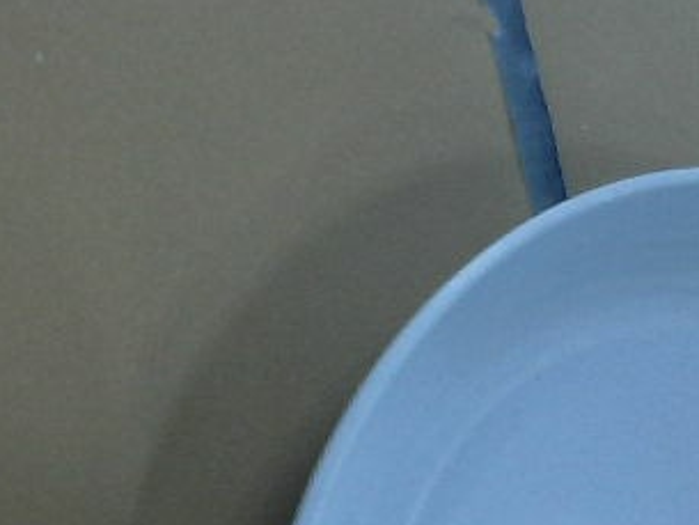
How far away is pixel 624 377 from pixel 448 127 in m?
0.061

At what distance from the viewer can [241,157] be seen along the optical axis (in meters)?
0.199

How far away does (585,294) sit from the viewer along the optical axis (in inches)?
8.52

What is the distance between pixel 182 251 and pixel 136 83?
0.105ft

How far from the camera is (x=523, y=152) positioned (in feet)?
0.738

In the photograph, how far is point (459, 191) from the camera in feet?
0.712

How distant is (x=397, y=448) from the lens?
191mm

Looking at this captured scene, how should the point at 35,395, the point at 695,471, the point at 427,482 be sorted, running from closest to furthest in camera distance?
the point at 35,395 → the point at 427,482 → the point at 695,471

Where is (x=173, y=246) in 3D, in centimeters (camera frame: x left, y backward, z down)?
(3.2, -19.1, -0.3)

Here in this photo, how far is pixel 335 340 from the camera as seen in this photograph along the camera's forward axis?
0.202m

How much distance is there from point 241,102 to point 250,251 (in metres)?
0.029

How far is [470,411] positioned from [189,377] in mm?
54

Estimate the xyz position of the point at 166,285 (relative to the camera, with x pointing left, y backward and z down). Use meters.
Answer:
(0.033, -0.190, 0.004)

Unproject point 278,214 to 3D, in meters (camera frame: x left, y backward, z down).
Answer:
(0.013, -0.200, -0.009)

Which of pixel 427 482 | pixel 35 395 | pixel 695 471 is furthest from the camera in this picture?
pixel 695 471

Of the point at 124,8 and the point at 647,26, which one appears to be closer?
the point at 124,8

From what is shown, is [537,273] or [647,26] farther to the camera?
[647,26]

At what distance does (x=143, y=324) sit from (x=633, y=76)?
0.122 m

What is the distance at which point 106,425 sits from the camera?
0.182 m

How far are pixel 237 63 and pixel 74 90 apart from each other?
0.105ft

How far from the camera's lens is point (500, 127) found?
223mm

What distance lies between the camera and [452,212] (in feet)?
0.708

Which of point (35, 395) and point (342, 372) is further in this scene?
point (342, 372)
